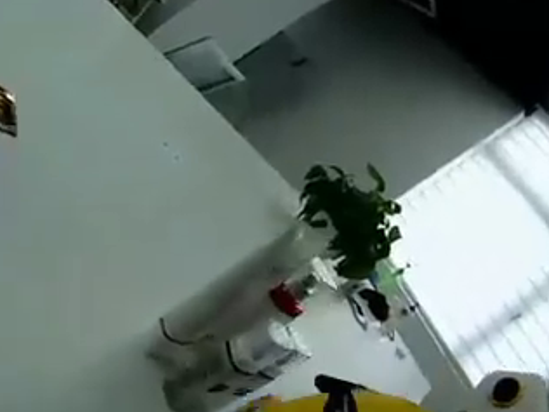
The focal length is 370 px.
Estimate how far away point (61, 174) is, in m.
0.304
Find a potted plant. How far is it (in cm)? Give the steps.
Location: (355, 212)
Endpoints: (318, 165), (384, 258)
Apparent size = √((384 − 318)² + (258 − 165)²) = 114 px
Real size ≈ 36.0 cm
Distance = focal length × real size ÷ apparent size = 370 × 36.0 ÷ 114 = 116.8 cm
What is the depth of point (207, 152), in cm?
85.1
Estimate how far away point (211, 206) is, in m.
0.664
